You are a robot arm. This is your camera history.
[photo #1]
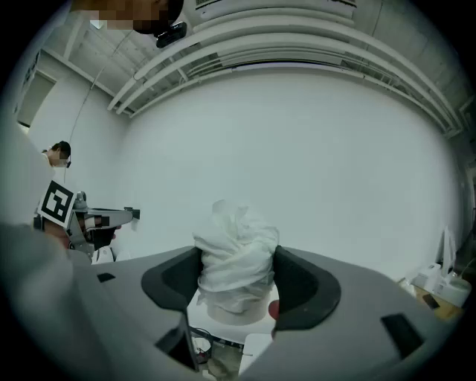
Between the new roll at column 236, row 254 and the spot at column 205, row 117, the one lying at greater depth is the spot at column 205, row 117.
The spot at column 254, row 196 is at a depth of 60.9 centimetres.
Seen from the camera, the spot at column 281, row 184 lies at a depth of 58.4 centimetres.
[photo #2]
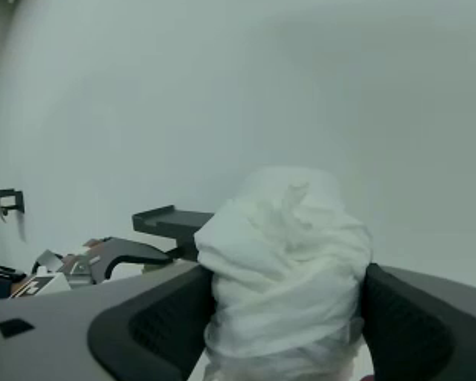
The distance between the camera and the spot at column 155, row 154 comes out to 41.8 centimetres.
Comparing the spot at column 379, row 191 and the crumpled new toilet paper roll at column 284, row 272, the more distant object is the spot at column 379, row 191.
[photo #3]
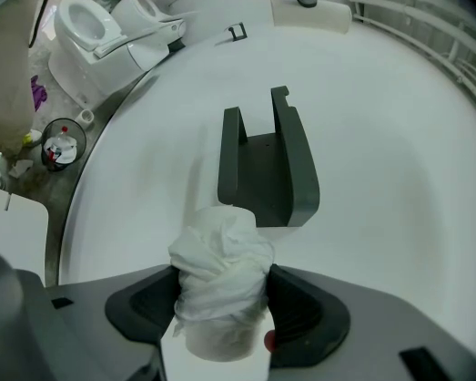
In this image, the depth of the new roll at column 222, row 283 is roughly 7.8 centimetres.
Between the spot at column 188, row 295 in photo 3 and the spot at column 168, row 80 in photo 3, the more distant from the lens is the spot at column 168, row 80 in photo 3.
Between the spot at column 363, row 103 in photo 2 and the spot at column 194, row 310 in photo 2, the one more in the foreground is the spot at column 194, row 310 in photo 2.
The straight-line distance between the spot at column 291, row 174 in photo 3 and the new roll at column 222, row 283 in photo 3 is 9.6 centimetres.
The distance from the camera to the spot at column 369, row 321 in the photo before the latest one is 9.3 centimetres.
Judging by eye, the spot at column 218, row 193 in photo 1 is 66.3 centimetres from the camera.
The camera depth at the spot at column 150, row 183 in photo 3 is 28.7 centimetres.
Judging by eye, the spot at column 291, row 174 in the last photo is 11.0 centimetres from the camera.
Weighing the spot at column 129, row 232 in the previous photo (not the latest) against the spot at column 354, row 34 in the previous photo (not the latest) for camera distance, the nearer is the spot at column 354, row 34 in the previous photo (not the latest).
